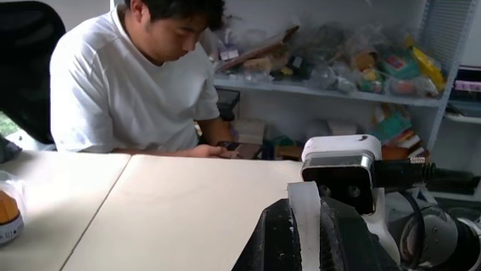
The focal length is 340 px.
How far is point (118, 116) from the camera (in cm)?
86.2
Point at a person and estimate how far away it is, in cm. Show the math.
Pixel: (135, 82)
Edges: (50, 68), (212, 68)
Size in the image = 212 − 50 = 162 px
True size ≈ 42.1 cm
Distance from the camera = focal length × true size / size in the image = 340 × 42.1 / 162 = 88.4 cm
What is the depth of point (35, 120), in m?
1.01
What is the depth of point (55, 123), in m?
0.81
